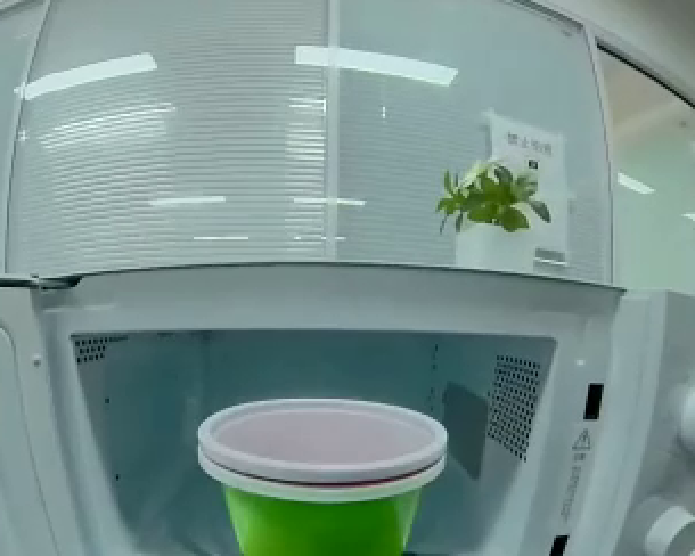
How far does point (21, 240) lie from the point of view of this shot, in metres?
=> 0.948 m
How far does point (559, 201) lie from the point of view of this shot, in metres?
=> 1.253 m
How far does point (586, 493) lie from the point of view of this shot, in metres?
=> 0.170 m
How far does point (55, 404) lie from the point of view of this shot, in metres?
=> 0.152 m
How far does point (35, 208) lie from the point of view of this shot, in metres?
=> 0.969 m
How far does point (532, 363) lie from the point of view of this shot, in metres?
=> 0.208 m
